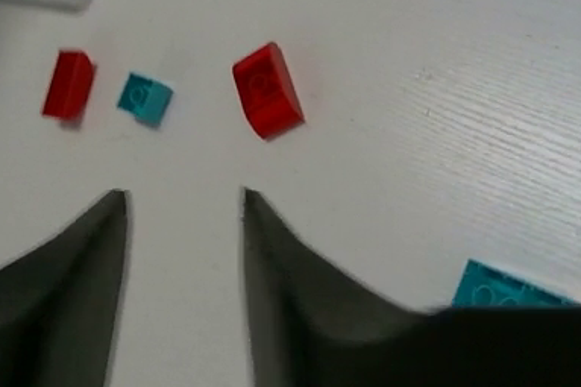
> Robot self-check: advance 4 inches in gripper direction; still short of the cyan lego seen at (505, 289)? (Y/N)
N
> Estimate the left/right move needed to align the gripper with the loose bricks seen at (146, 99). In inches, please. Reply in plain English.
I'd say 1.8 inches to the left.
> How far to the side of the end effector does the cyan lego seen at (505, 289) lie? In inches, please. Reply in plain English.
Around 5.8 inches to the right.
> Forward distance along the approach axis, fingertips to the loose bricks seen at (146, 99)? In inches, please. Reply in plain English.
9.3 inches along the approach axis.
